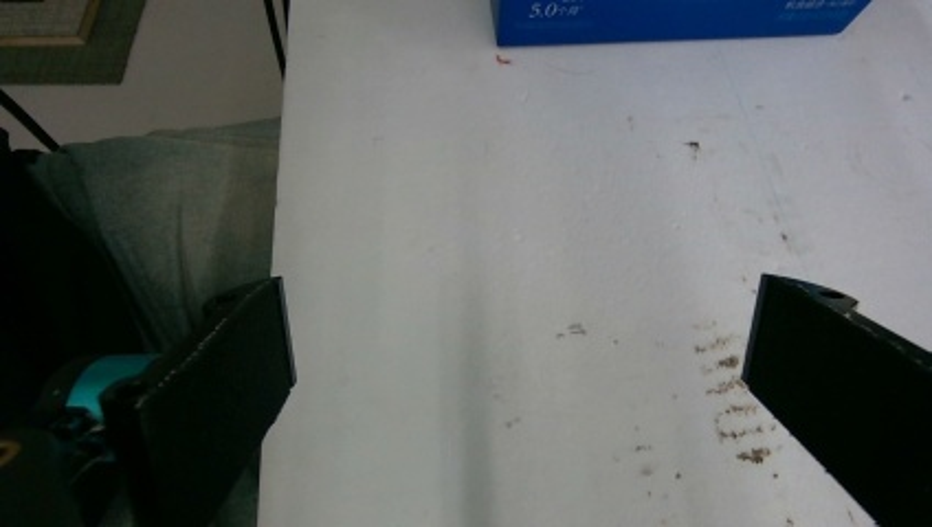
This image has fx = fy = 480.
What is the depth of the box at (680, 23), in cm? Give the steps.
Physical size ≈ 24.4 cm
Endpoints: (495, 23), (849, 23)
Size in pixels = 849 - 495 = 354 px
Depth = focal length × physical size / size in pixels = 480 × 24.4 / 354 = 33.1 cm
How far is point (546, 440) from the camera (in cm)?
23.4
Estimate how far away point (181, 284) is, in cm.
37.7
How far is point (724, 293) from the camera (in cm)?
26.4
